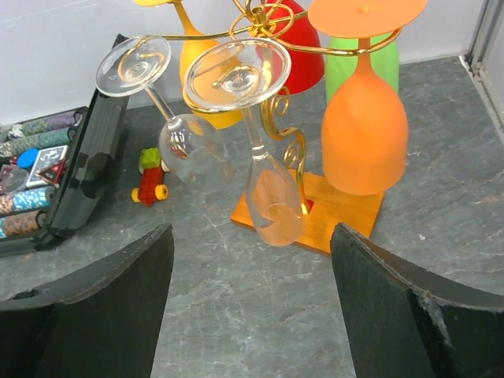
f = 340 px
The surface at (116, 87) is 33.2 centimetres above the tabletop.
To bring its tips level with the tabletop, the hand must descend 35.0 centimetres.
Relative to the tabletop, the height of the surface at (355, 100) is 27.9 centimetres.
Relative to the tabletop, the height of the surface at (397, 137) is 24.0 centimetres.
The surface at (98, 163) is 17.1 centimetres above the tabletop.
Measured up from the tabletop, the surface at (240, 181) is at 0.0 centimetres.
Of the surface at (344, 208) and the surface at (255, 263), the surface at (344, 208) is higher.
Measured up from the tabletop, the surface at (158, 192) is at 2.2 centimetres.
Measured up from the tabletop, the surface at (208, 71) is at 34.7 centimetres.
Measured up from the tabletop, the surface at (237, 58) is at 34.4 centimetres.
